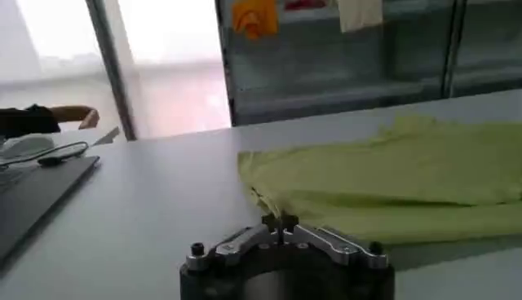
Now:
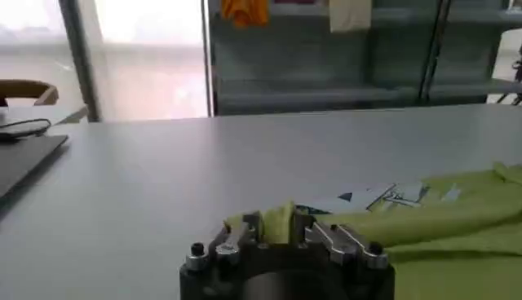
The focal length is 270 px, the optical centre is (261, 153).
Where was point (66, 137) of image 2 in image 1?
[97, 157]
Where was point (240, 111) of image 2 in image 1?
[261, 117]
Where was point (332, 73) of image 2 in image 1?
[351, 72]
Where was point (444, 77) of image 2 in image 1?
[478, 63]
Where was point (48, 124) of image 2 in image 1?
[86, 146]
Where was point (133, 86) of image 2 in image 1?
[162, 102]
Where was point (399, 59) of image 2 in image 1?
[419, 50]
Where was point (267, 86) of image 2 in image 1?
[285, 92]
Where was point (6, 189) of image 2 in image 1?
[51, 204]
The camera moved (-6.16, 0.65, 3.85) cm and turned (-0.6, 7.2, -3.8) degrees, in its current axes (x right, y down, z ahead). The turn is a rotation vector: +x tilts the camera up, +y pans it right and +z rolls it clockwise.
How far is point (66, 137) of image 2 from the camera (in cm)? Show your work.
In image 1: (97, 157)
Lens distortion: small
Corrected for the turn = (97, 157) rotated by (0.6, -7.2, 3.8) degrees = (47, 141)
Parallax in x = 47 - 66 = -19 px
Pixels from centre = 47 - 261 = -214 px
Depth = (focal length * move right - pixels from centre * move ahead) / parallax = (270 * (-6.16) - (-214) * 3.85) / (-19) = (-1663.2 - (-823.9)) / (-19) = -839.3 / (-19) = 44.2 cm
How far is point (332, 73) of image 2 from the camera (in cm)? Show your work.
In image 1: (351, 72)
Lens distortion: small
Corrected for the turn = (351, 72) rotated by (0.6, -7.2, 3.8) degrees = (320, 77)
Parallax in x = 320 - 332 = -12 px
Pixels from centre = 320 - 261 = 59 px
Depth = (focal length * move right - pixels from centre * move ahead) / parallax = (270 * (-6.16) - 59 * 3.85) / (-12) = (-1663.2 - 227.15) / (-12) = -1890.35 / (-12) = 157.5 cm
